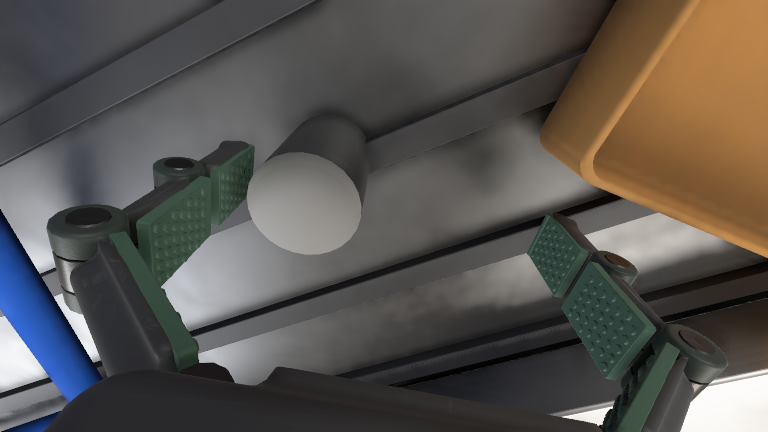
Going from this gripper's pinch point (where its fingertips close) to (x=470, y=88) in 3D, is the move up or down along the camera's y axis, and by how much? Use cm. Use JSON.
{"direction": "up", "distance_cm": 5.5}

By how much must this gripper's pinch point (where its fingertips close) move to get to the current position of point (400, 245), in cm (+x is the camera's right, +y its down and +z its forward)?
(0.3, 2.4, 4.5)

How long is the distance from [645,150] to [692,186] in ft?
0.11

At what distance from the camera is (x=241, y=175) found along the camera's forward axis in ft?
0.50

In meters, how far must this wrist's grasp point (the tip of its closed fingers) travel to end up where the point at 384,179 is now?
0.03

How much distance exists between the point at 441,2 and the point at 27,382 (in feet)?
1.35

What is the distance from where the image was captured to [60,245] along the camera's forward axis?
8.4cm

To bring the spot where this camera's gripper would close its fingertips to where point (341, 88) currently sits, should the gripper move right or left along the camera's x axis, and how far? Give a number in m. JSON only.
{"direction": "left", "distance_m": 0.028}

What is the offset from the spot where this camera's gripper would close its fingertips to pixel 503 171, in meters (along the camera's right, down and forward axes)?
(0.057, -0.017, 0.021)

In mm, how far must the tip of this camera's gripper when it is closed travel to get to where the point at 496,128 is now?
63

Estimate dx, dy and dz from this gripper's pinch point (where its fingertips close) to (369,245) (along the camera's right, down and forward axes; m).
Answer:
(-0.016, 0.024, 0.046)

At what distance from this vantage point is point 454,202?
0.20m

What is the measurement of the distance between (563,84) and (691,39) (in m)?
0.05

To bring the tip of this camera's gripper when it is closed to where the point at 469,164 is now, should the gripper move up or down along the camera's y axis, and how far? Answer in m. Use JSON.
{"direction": "up", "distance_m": 0.021}

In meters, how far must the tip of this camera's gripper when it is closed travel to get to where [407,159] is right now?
0.03

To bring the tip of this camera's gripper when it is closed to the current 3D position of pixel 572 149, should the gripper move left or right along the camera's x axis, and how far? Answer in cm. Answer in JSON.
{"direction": "right", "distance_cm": 6.5}

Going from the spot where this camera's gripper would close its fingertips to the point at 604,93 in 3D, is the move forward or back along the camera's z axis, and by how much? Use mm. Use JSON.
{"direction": "back", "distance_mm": 40}

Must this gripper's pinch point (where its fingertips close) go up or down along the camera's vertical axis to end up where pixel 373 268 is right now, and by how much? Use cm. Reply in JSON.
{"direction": "down", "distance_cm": 4.0}

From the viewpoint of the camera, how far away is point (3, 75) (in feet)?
0.58

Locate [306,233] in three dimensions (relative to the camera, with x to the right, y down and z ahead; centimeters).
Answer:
(-3.1, 0.7, 14.3)
